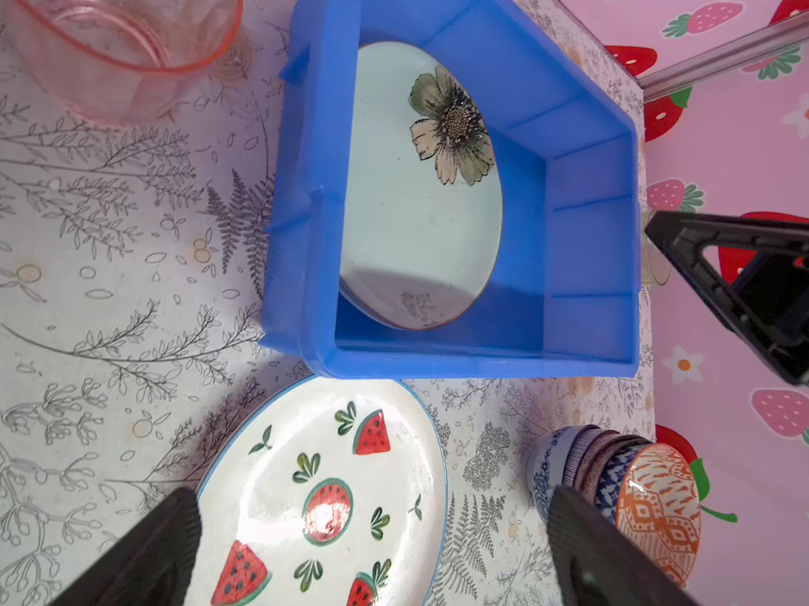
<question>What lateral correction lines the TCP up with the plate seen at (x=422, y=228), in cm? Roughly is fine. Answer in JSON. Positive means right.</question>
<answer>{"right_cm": 4}</answer>
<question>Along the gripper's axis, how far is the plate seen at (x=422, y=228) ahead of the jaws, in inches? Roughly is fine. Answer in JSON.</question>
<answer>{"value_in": 9}</answer>
